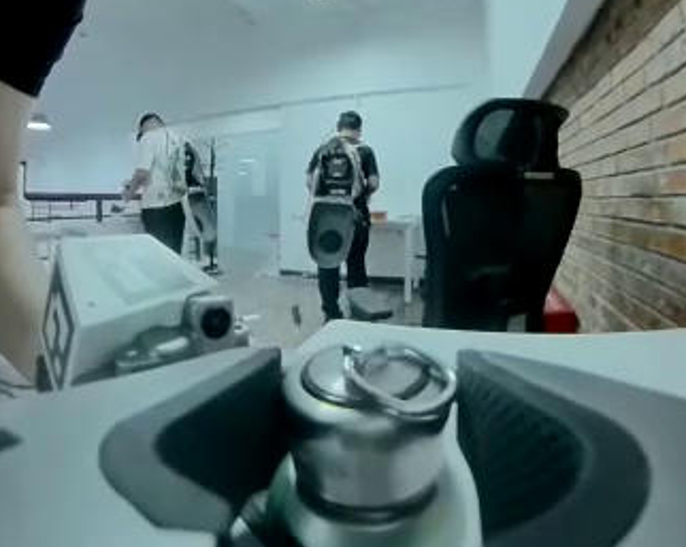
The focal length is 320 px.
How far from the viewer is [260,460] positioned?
94 mm

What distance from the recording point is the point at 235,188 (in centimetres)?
397.8

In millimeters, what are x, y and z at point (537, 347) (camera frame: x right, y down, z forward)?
(237, 101, 367)

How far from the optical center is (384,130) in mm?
2993

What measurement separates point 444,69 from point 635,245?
281.5cm

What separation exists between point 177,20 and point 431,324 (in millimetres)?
4571

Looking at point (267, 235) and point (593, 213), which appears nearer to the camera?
point (593, 213)

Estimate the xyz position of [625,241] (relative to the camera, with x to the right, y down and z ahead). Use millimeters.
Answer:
(681, -42, 623)

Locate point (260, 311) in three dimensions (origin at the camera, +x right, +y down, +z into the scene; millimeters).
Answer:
(-684, 332, 2723)

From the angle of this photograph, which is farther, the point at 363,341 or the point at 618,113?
the point at 618,113

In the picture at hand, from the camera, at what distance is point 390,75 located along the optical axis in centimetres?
281.7

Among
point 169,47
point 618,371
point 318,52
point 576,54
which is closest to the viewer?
point 618,371

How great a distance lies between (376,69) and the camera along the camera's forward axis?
2861mm

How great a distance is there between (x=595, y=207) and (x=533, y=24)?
2.213ft

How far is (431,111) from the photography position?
2.762 meters

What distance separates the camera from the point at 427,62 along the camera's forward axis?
8.674 ft

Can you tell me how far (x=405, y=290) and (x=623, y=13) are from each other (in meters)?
2.476

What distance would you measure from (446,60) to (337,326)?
10.297 feet

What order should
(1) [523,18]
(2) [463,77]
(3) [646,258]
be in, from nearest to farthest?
1. (3) [646,258]
2. (1) [523,18]
3. (2) [463,77]

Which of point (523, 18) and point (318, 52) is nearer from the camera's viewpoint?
point (523, 18)

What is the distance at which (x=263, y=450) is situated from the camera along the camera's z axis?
0.312 feet

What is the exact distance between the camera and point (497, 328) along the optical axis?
2.462 ft

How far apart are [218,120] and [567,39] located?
4.212 m
